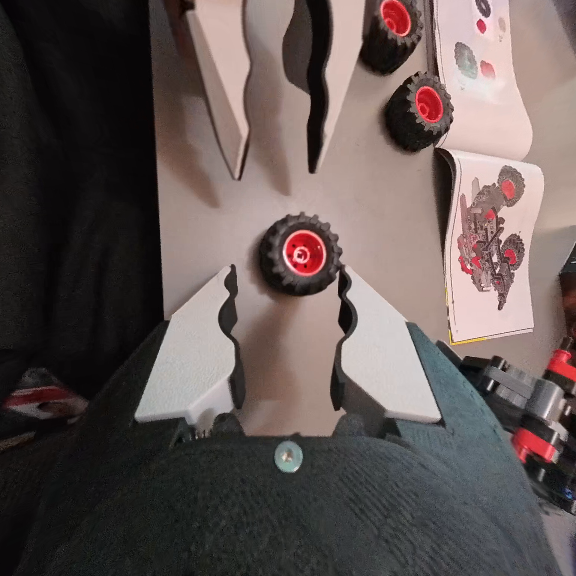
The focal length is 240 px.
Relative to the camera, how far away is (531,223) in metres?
0.262

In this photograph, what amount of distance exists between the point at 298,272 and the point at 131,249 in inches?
5.41

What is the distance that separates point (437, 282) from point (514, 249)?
0.115 metres

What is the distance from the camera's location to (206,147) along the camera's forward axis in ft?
0.543

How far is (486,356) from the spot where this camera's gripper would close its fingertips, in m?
0.236

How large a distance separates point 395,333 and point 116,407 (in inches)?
3.40

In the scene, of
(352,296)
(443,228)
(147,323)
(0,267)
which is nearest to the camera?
(352,296)

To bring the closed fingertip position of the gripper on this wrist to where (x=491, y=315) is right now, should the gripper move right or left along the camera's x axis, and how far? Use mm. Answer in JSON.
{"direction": "right", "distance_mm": 210}

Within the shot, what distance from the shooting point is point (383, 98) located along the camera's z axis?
0.217 meters

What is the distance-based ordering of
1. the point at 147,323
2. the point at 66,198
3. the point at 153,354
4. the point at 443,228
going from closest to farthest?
1. the point at 153,354
2. the point at 66,198
3. the point at 147,323
4. the point at 443,228

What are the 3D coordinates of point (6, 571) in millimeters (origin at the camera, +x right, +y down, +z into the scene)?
(-164, 166, 141)

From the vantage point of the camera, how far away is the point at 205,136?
16.5cm

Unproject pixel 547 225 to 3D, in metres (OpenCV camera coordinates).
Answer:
(0.308, -0.074, 0.287)

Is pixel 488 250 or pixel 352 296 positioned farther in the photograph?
pixel 488 250

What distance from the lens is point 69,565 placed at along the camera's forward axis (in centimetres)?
3.7

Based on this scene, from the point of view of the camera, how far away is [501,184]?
0.775ft

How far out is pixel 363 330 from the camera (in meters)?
0.087

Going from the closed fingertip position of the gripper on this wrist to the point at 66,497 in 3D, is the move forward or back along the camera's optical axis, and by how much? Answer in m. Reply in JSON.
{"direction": "back", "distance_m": 0.106}

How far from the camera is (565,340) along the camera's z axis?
149mm

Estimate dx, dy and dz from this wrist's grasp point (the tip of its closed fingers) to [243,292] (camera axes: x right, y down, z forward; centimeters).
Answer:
(-3.1, 1.7, 1.6)

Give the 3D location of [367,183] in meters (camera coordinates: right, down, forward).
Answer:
(0.068, -0.090, 0.208)

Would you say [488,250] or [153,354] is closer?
[153,354]

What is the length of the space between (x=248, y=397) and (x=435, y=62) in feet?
1.148

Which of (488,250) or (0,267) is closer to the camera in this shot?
(0,267)

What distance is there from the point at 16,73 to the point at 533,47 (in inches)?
20.27

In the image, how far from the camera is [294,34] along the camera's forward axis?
0.141m

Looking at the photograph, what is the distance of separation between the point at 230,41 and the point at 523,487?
0.542 feet
